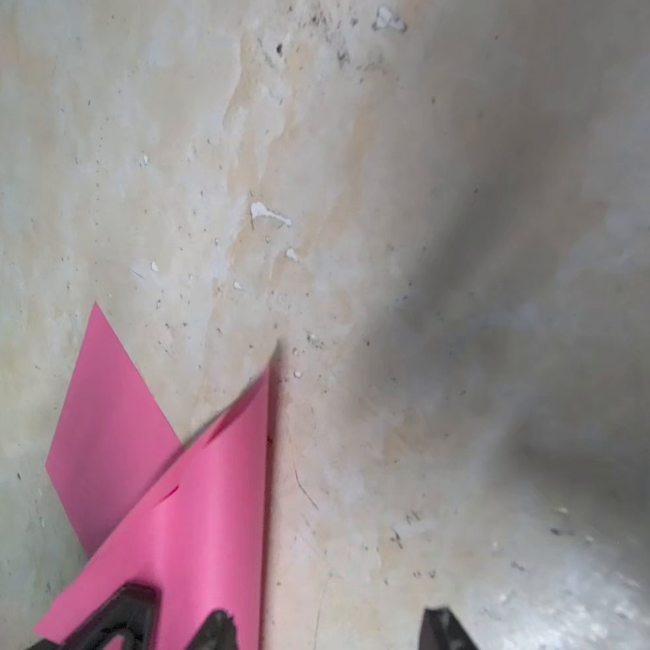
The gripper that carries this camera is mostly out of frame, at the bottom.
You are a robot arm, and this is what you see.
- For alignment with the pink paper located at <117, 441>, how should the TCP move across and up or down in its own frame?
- Move 4.4 inches left and 2.0 inches down.
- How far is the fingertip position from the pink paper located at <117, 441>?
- Distance is 7.4 inches.
